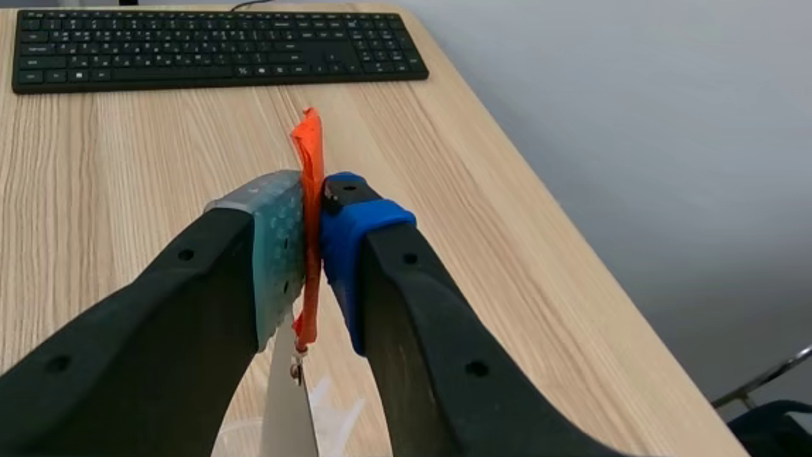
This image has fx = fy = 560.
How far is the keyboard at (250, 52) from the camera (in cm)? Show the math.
Actual span ≈ 40.6 cm
Edge pixels: (14, 52), (418, 52)
Apparent span = 418 - 14 = 404 px
Distance = focal length × actual span / apparent span = 560 × 40.6 / 404 = 56.3 cm
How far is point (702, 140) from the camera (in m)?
0.69
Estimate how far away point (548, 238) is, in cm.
49.9
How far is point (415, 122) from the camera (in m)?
0.57
